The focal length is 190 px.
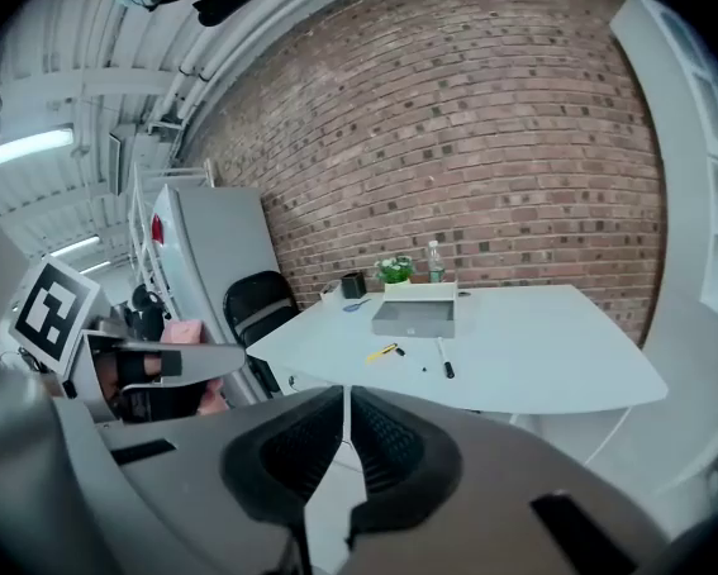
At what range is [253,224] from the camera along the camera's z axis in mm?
1022

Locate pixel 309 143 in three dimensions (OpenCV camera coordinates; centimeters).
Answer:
(-25.8, -78.1, 88.2)

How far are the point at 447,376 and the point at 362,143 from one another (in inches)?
38.18

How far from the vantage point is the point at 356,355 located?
506 millimetres

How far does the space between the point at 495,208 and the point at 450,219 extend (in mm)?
192

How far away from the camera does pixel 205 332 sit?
763 mm

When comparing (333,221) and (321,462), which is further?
(333,221)

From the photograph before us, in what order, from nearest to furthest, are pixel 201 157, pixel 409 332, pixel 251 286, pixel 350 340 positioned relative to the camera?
1. pixel 409 332
2. pixel 350 340
3. pixel 251 286
4. pixel 201 157

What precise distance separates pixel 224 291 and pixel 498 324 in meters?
1.135

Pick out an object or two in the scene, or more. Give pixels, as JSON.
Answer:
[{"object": "grey open box", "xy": [417, 315]}]

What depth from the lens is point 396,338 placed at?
0.546 metres

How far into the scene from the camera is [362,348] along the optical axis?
0.532 metres

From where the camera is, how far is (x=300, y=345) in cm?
62.2

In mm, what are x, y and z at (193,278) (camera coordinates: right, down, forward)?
(-758, -50, 704)

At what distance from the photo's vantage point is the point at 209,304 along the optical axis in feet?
2.507

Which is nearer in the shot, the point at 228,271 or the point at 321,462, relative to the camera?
the point at 321,462

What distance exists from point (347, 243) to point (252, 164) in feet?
3.028

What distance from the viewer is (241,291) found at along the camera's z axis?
2.895ft
